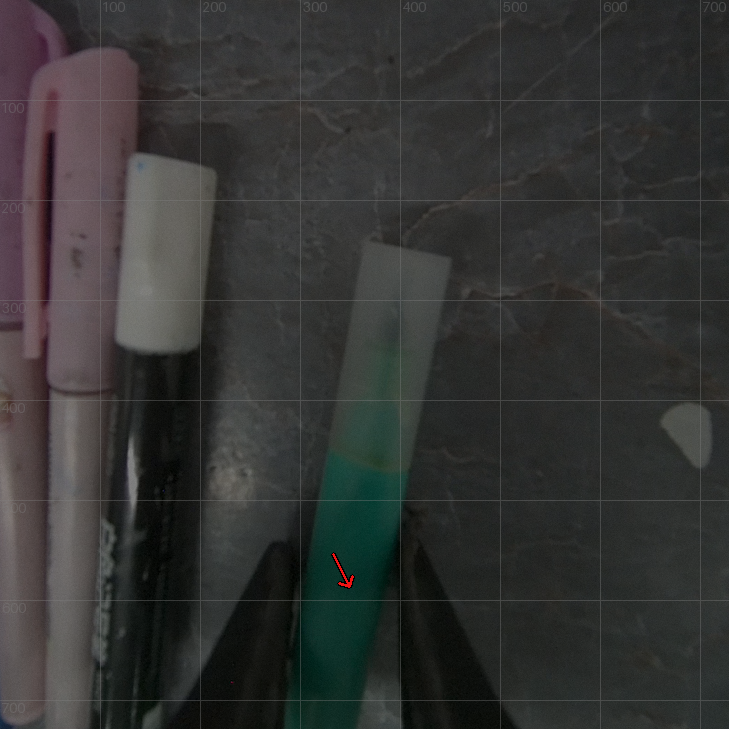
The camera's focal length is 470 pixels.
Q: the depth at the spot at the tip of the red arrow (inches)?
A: around 3.3 inches
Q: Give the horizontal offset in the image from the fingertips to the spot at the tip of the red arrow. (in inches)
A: 0.1 inches right
